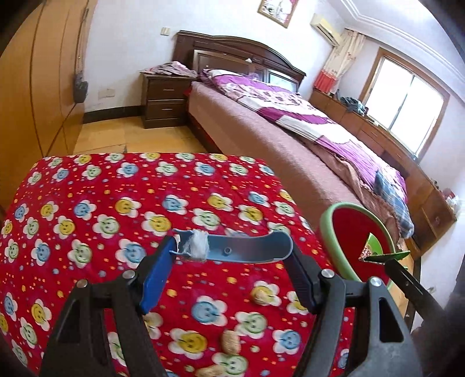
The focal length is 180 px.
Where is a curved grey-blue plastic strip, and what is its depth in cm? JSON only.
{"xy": [270, 248], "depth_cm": 10.4}
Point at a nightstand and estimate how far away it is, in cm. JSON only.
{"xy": [163, 98], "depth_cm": 136.4}
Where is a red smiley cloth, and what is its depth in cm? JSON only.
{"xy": [84, 216], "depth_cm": 19.1}
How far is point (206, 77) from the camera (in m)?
1.430
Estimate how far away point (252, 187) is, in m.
0.342
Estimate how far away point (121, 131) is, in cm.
135.0
